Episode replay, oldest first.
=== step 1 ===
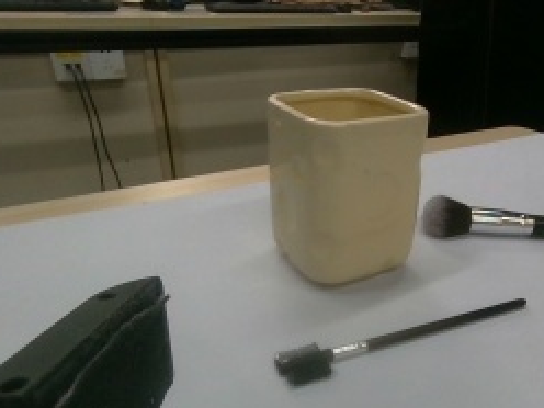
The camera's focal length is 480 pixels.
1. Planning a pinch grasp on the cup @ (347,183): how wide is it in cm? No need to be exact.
about 10cm
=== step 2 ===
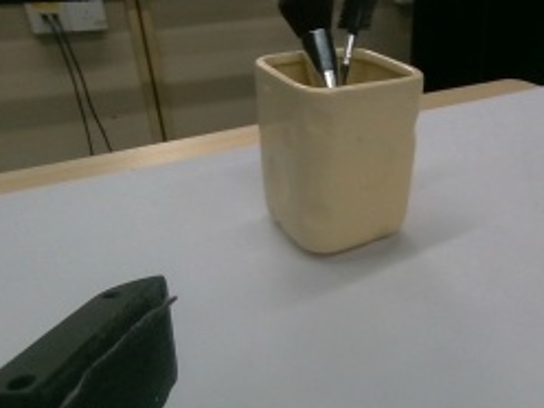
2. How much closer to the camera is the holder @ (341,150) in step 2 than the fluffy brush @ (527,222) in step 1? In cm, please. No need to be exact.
12cm
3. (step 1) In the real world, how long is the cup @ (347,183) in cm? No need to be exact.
about 13cm
